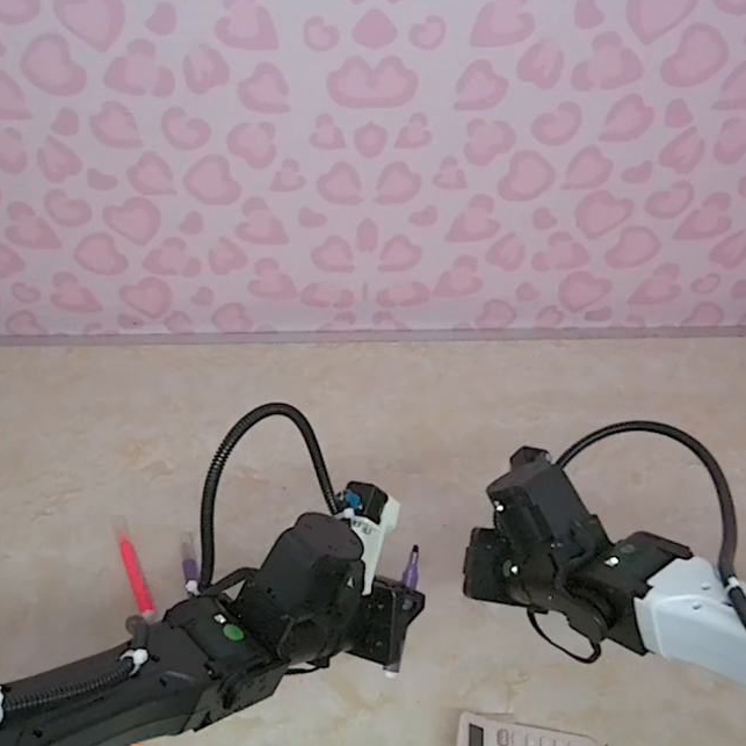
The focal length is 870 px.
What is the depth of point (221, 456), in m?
0.637
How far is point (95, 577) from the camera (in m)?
0.992
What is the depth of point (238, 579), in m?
0.662
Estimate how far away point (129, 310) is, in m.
1.232
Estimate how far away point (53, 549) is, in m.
1.019
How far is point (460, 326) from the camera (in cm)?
125.9
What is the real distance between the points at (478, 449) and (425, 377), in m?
0.140
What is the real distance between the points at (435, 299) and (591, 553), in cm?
61.8
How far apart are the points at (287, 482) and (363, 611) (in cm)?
36.4
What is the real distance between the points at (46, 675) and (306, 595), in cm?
20.0
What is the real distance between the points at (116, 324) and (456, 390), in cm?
49.5
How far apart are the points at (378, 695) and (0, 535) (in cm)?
48.5
